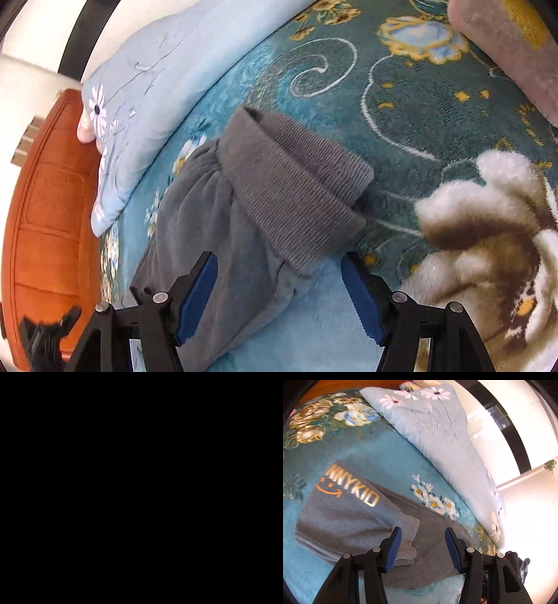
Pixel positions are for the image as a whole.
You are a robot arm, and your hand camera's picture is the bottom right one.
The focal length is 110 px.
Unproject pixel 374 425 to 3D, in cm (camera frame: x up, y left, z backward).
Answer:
(27.9, 17.6, -28.6)

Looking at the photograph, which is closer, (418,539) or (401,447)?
(418,539)

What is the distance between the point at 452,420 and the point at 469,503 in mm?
665

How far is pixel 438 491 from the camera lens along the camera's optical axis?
385 mm

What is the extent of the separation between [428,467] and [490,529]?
0.509 m

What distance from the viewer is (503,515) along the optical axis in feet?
3.423

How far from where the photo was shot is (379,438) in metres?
0.287

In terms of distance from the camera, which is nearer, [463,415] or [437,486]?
[437,486]

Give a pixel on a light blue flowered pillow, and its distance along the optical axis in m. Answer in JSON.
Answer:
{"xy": [438, 432], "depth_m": 0.487}

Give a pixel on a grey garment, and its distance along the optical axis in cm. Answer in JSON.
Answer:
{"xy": [352, 514], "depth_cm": 15.4}

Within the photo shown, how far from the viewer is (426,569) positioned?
21.7 centimetres

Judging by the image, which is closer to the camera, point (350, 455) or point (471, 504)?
point (350, 455)

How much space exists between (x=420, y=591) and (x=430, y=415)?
778 mm

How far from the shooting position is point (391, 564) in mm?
71

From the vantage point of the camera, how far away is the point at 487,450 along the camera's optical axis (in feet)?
4.286

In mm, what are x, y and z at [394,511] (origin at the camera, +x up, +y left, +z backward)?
(-18, 50, -183)

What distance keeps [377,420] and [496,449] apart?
1708 millimetres

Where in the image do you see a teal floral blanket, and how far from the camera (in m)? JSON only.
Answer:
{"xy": [386, 463], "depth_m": 0.277}

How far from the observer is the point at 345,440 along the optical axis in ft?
0.666

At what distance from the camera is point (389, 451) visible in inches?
11.69
